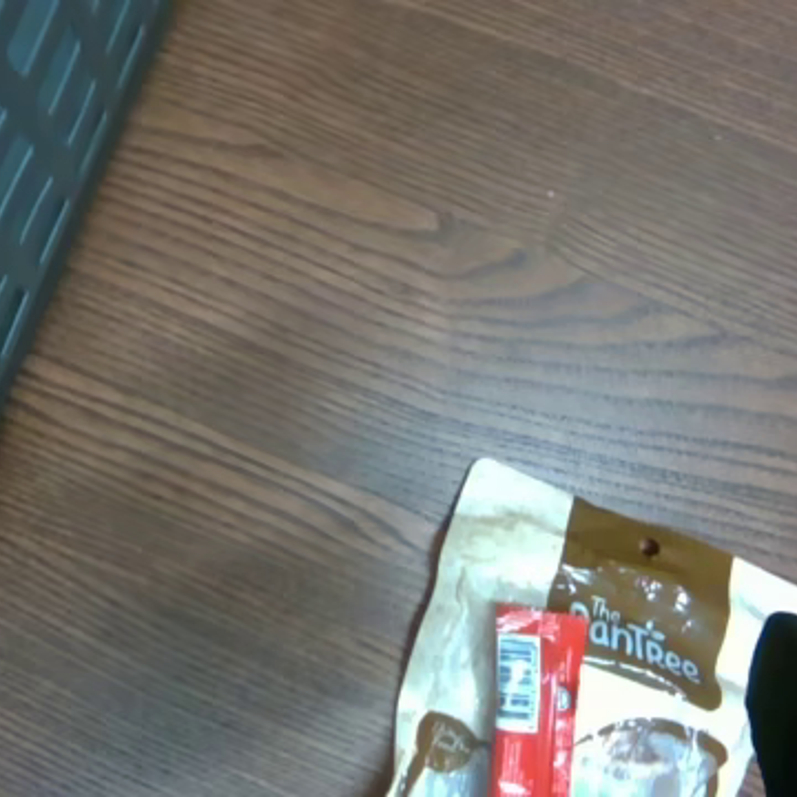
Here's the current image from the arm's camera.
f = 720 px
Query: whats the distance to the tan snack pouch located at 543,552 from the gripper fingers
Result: The Euclidean distance from the gripper fingertips to the tan snack pouch located at 543,552 is 20.1 cm.
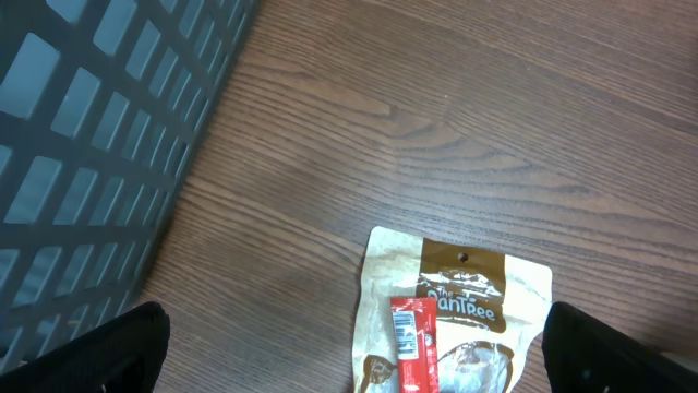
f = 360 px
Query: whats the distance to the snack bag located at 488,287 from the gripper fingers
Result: The Euclidean distance from the gripper fingertips to the snack bag located at 488,287 is 21.5 cm.
